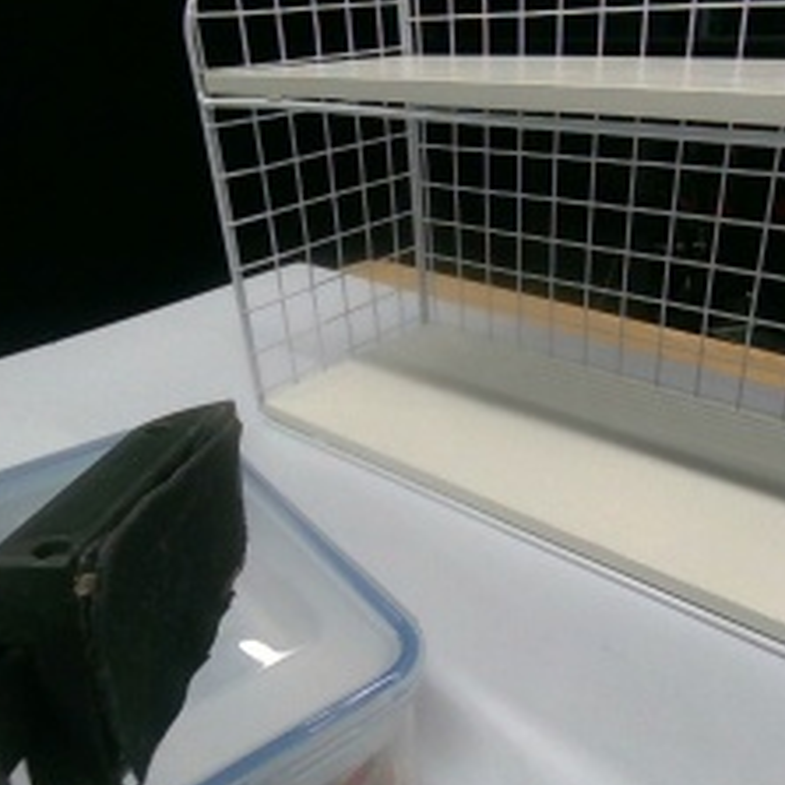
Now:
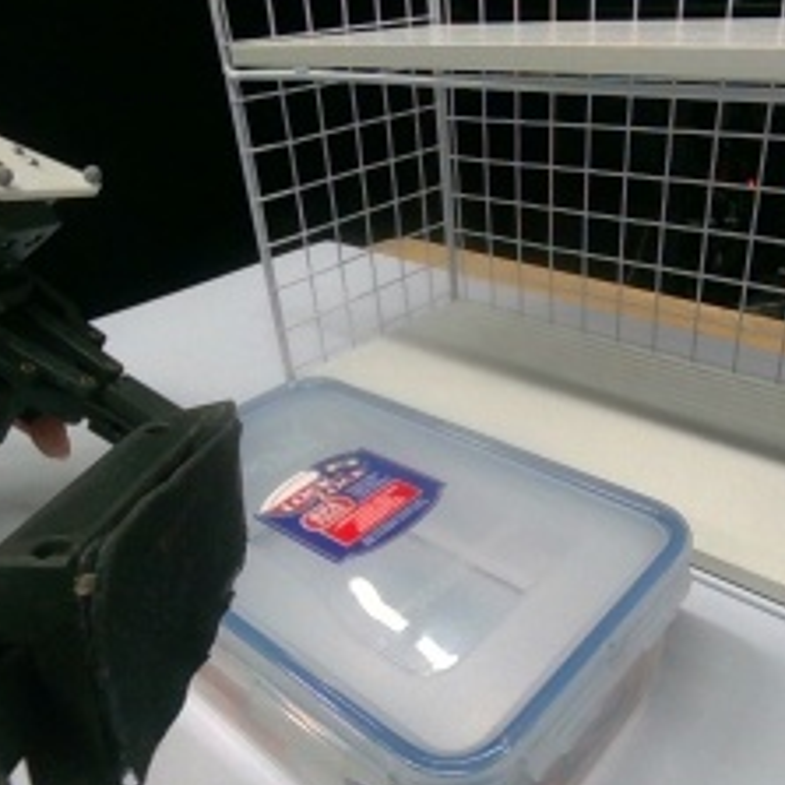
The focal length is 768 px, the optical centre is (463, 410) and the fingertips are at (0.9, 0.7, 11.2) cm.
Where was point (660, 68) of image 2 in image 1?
[622, 107]
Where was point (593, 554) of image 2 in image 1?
[564, 579]
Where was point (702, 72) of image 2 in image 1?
[662, 111]
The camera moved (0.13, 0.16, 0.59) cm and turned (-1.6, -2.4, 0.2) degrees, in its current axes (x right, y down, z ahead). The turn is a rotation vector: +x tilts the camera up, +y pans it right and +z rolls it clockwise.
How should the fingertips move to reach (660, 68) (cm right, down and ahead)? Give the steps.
Match in image 1: (622, 107)
Lens distortion: small, but the parallax is too slight for a reliable depth
Depth ≈ 25.3 cm
Right of the camera = (x - centre x) * depth / focal length = (660 - 463) * 25.3 / 768 = 6.5 cm
Down from the camera = (y - centre y) * depth / focal length = (68 - 410) * 25.3 / 768 = -11.3 cm
From the fingertips = (right, down, depth) - fingertips = (6.5, -11.3, 25.3) - (0.9, 0.7, 11.2) = (5.6, -12.0, 14.1) cm
Between the fingers? no
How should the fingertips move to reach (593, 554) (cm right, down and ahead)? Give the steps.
Match in image 1: (564, 579)
Lens distortion: small
Without the rotation = (564, 579) rotated by (1.6, 2.4, -0.2) degrees = (597, 557)
Shift in x = 597 - 593 = 4 px, too small to triangulate
Depth ≈ 23.6 cm
Right of the camera = (x - centre x) * depth / focal length = (593 - 463) * 23.6 / 768 = 4.0 cm
Down from the camera = (y - centre y) * depth / focal length = (554 - 410) * 23.6 / 768 = 4.4 cm
From the fingertips = (right, down, depth) - fingertips = (4.0, 4.4, 23.6) - (0.9, 0.7, 11.2) = (3.1, 3.7, 12.4) cm
Between the fingers? no
